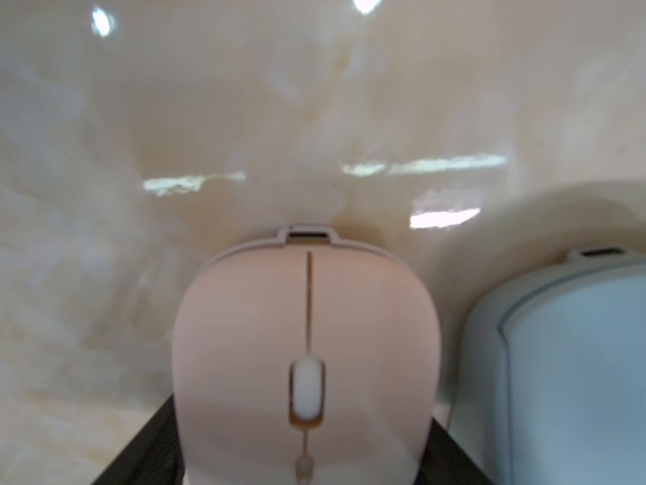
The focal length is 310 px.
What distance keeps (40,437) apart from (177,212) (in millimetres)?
98

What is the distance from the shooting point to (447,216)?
7.0 centimetres

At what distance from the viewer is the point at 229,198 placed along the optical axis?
63mm

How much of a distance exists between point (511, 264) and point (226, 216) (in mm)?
67

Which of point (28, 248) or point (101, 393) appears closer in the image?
point (28, 248)

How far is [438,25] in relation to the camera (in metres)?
0.053

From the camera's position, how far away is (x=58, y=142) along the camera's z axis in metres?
0.055

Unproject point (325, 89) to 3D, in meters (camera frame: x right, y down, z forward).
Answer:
(0.000, -0.026, 0.055)

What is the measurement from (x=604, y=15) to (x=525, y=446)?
76 millimetres

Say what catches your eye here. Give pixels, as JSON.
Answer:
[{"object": "pale pink mouse", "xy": [305, 328]}]

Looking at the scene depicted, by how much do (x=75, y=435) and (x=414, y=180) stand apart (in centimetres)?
12.9

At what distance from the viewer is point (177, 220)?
6.5 centimetres

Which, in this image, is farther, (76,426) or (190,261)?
(76,426)

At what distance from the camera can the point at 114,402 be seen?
3.56 inches

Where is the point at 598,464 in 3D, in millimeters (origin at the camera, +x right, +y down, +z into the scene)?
(52, 39, 65)

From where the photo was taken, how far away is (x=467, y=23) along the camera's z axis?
0.053 meters

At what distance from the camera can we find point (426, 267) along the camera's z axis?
0.250 feet
